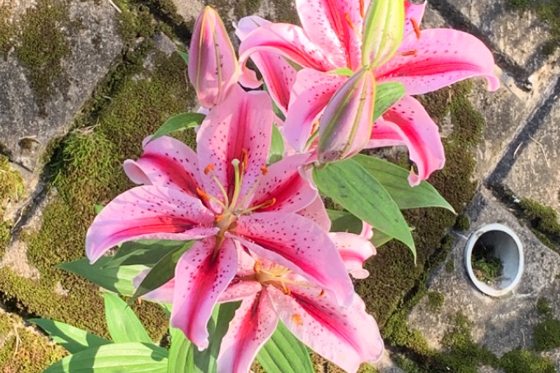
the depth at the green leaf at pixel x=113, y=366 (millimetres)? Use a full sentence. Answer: Looking through the camera, the green leaf at pixel x=113, y=366 is about 922 millimetres away.
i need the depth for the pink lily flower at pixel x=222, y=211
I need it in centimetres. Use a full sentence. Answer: Measured from the camera, the pink lily flower at pixel x=222, y=211 is 76.5 centimetres away.
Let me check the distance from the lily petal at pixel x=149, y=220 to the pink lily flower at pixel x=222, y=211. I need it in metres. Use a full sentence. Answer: The distance from the lily petal at pixel x=149, y=220 to the pink lily flower at pixel x=222, y=211 is 0.053 metres.
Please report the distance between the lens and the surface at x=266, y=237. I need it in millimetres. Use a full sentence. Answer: Looking through the camera, the surface at x=266, y=237 is about 746 millimetres away.
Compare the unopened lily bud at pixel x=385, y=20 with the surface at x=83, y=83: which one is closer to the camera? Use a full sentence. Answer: Depth-wise, of the unopened lily bud at pixel x=385, y=20 and the surface at x=83, y=83, the nearer is the unopened lily bud at pixel x=385, y=20.
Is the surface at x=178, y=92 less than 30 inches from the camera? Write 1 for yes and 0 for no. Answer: 0
